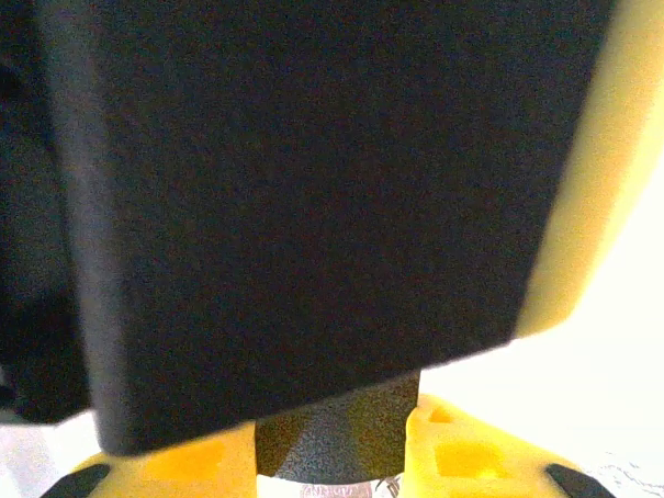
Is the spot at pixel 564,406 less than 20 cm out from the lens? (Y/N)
Y.
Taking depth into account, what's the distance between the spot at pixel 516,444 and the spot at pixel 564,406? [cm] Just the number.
9.8
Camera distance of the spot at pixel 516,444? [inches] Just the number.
2.8
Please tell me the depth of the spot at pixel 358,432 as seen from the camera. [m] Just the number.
0.085
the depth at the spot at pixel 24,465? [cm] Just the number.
35.1
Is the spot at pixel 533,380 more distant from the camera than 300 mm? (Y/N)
N.
